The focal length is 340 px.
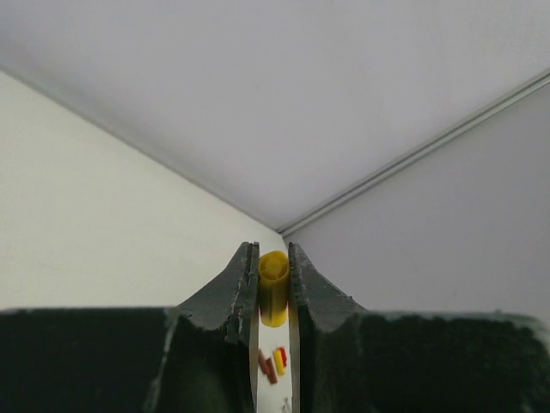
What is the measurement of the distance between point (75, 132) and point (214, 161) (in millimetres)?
277

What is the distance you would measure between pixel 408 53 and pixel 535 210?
454 mm

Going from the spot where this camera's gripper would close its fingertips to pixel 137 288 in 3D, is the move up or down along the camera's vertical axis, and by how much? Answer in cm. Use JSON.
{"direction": "down", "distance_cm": 7.8}

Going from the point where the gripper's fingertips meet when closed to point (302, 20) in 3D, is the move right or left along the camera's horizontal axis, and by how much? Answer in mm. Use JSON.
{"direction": "right", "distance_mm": 42}

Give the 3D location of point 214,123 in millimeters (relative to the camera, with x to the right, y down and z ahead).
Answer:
(-111, -157, 613)

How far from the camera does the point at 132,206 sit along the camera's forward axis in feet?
1.585

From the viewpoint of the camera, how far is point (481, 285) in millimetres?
753

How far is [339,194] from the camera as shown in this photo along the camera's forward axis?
38.12 inches

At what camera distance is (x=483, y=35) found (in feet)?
2.160

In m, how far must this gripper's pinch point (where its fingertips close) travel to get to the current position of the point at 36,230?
0.302

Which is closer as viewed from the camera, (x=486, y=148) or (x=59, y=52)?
(x=59, y=52)

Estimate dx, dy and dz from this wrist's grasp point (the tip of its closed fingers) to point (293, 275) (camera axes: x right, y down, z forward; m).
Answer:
(0.005, 0.002, -0.046)

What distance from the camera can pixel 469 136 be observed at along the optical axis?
34.16 inches

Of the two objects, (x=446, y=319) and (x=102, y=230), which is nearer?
(x=446, y=319)

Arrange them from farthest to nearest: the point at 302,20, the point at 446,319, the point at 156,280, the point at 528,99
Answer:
the point at 528,99 → the point at 302,20 → the point at 156,280 → the point at 446,319

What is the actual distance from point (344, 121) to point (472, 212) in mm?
390

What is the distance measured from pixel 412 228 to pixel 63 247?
777 millimetres

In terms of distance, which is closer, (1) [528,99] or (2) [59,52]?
(2) [59,52]

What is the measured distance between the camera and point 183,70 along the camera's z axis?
1.680 ft

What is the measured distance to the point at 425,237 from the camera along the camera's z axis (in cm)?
84.6

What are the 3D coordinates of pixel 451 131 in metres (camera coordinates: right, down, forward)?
(0.465, -0.207, 0.882)

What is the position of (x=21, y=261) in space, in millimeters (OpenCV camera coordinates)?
(-232, 48, 305)

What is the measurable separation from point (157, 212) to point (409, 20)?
53.4cm

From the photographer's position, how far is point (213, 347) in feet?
0.152

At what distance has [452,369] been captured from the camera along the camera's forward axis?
3.0cm

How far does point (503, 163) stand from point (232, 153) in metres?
0.649

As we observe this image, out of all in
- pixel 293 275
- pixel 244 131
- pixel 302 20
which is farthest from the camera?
pixel 244 131
